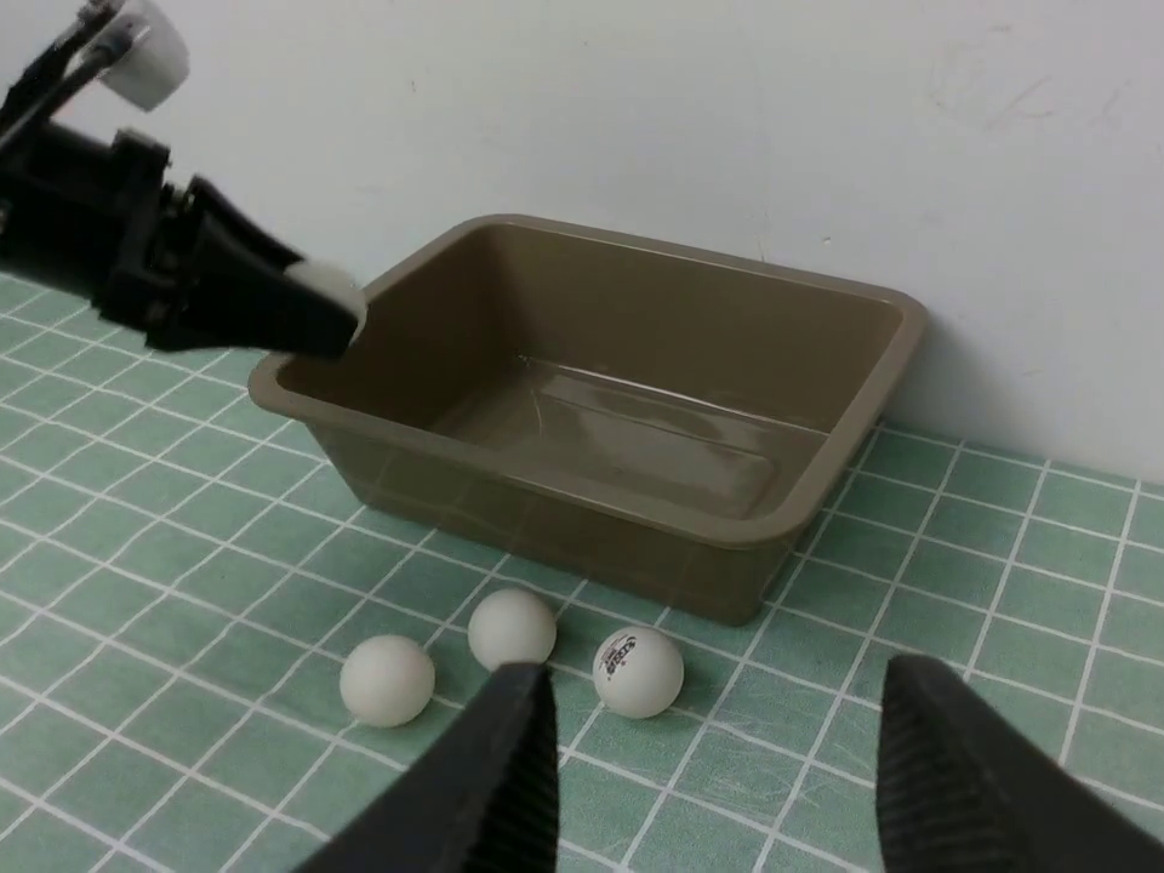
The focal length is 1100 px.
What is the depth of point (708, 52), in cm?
57.9
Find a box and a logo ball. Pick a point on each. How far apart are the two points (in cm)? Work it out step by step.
Box: pixel (608, 502), depth ≈ 48.2 cm
Logo ball: pixel (638, 671), depth ≈ 47.8 cm
Gap in the image plane ≈ 7.4 cm
Depth gap = 48.2 - 47.8 = 0.4 cm
Total distance = √(gap in the image plane² + depth gap²) = √(7.4² + 0.4²) = 7.4 cm
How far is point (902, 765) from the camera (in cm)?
10.6
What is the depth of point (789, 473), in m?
0.629
